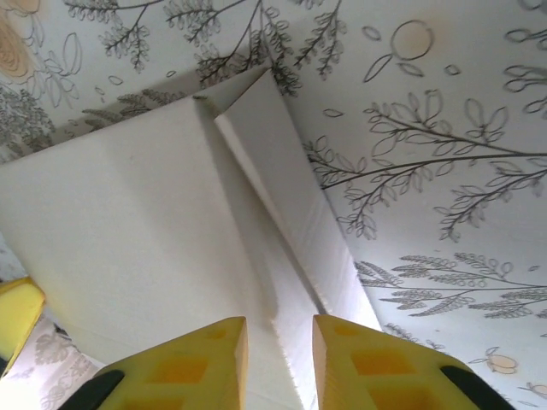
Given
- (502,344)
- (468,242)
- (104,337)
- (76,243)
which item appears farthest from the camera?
(104,337)

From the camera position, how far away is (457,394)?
5.5 centimetres

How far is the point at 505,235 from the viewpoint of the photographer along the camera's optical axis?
9.9cm

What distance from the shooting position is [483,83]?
0.251ft

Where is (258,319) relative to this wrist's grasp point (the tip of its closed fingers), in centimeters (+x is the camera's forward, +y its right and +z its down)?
(1.1, -0.7, 0.0)

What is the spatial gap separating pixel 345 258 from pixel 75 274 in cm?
13.7

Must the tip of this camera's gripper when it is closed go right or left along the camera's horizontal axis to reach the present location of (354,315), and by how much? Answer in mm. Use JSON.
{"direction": "right", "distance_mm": 30}

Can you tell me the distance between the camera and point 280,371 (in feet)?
0.362

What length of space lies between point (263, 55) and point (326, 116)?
0.025 m

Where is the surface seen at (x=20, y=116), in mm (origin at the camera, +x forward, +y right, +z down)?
(177, -137, -47)

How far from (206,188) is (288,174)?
0.085ft

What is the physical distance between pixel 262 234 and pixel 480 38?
0.232 ft

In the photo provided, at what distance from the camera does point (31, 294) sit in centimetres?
20.2

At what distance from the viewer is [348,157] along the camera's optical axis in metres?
0.105

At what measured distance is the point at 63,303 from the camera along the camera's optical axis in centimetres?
20.2

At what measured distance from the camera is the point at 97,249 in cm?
14.3

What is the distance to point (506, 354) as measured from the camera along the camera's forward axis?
0.131 meters

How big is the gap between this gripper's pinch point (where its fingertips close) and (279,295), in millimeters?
12

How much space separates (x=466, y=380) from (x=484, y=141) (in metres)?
0.058

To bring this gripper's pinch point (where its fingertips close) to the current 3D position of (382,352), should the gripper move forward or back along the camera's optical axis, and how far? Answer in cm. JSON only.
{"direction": "back", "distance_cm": 2.2}

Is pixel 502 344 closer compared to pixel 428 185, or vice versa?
pixel 428 185

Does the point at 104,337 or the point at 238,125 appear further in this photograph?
the point at 104,337

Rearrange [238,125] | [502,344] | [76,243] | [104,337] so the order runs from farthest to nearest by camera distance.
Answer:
[104,337] > [76,243] > [502,344] > [238,125]

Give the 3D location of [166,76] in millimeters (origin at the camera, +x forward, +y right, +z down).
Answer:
(116, -38, -45)

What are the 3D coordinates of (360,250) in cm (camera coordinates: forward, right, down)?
(13.0, 3.3, 1.8)

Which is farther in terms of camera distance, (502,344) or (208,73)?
(502,344)

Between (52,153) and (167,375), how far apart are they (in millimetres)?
103
